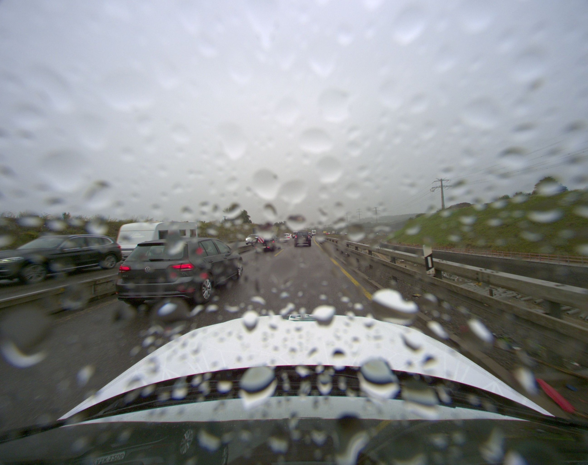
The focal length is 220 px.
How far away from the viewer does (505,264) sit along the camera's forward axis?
44253mm

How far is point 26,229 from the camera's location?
18.0 m

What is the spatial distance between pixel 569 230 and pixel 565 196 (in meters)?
22.5

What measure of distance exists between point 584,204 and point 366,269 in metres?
67.1

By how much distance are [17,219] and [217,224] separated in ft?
137

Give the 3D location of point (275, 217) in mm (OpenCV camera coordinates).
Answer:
(-1719, -1018, 17082)

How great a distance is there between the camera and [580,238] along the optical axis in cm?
3749

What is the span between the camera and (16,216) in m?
18.2

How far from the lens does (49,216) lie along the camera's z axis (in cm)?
2062

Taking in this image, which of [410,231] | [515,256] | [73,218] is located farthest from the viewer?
[515,256]

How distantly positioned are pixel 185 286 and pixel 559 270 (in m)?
52.8

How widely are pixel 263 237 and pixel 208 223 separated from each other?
144 feet

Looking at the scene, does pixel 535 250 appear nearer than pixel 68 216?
No

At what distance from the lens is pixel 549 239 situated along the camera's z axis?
42082 millimetres

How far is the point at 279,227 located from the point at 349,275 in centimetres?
1033

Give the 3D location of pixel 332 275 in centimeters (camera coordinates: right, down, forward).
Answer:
(116, 148, 741)

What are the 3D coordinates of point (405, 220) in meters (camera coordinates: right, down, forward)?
(2.04, -0.20, 4.19)

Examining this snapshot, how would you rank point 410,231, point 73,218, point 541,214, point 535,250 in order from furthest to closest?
1. point 541,214
2. point 535,250
3. point 73,218
4. point 410,231

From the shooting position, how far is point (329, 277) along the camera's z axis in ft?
23.7

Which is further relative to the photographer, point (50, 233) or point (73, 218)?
point (73, 218)

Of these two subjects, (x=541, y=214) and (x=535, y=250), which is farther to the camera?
(x=541, y=214)

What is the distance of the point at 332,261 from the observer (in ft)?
35.3

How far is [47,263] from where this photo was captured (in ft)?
26.5
